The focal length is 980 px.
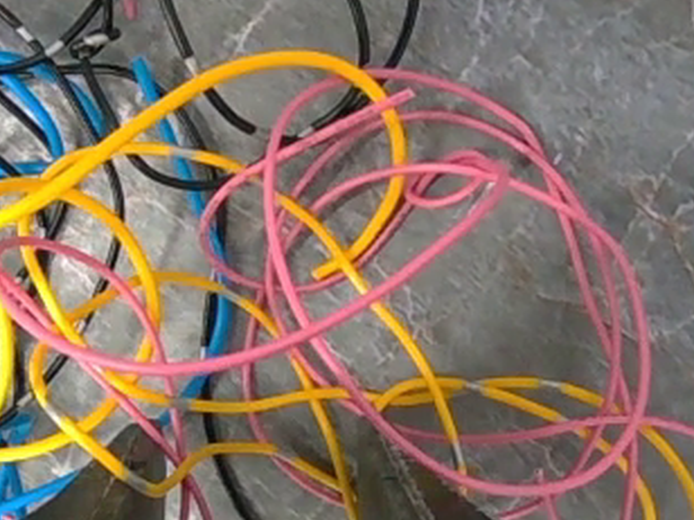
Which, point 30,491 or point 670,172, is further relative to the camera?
point 30,491

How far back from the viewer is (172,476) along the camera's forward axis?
152 mm

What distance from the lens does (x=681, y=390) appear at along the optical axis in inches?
5.68

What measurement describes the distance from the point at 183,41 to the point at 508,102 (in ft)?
0.160

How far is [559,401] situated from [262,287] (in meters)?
0.048

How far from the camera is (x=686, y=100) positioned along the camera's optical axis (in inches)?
5.45

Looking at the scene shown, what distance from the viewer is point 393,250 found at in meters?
0.148

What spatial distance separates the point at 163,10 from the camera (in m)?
0.148

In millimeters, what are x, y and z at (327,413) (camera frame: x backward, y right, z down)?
(-152, -3, 24)

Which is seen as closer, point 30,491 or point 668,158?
point 668,158

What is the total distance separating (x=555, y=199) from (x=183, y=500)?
7.7cm

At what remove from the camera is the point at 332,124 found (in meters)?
0.141

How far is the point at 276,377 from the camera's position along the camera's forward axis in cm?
15.3

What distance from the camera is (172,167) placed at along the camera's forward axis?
15.0cm

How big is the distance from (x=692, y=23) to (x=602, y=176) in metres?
0.023

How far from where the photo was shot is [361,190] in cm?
14.6

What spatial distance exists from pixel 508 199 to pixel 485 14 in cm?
2.6

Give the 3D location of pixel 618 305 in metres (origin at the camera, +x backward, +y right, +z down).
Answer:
(-0.144, 0.039, 0.007)

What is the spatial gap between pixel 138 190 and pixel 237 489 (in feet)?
0.168

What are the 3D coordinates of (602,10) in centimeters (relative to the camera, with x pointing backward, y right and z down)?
(-13.8, 3.4, -3.4)
